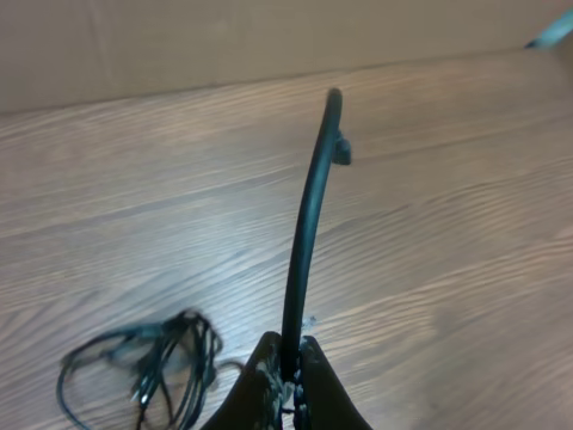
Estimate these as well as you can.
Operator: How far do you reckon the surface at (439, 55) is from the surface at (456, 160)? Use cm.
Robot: 21.9 centimetres.
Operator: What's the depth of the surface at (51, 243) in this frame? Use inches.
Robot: 18.5 inches.
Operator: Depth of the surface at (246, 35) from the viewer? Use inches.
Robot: 20.5 inches.
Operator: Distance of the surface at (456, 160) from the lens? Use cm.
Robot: 65.8 centimetres.
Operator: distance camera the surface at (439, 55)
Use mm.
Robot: 724 millimetres.
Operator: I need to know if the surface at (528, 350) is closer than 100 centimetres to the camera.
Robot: Yes.
